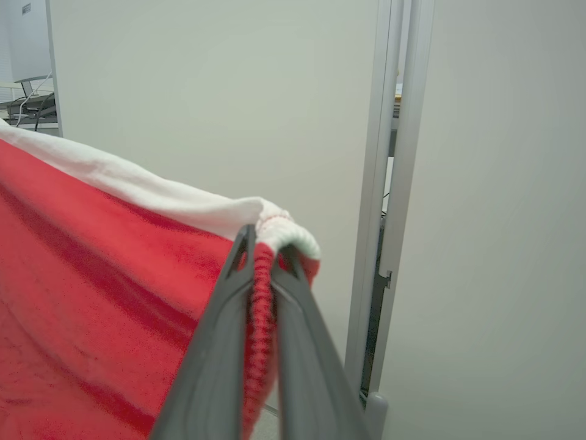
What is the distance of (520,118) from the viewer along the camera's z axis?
1.195 feet

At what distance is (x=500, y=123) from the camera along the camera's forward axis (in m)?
0.373

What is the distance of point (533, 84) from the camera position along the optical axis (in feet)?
1.152

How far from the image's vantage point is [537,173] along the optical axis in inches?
14.68

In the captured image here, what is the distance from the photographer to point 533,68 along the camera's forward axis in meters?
0.347

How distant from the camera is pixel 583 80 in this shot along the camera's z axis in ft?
1.094

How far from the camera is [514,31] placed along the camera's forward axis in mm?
345
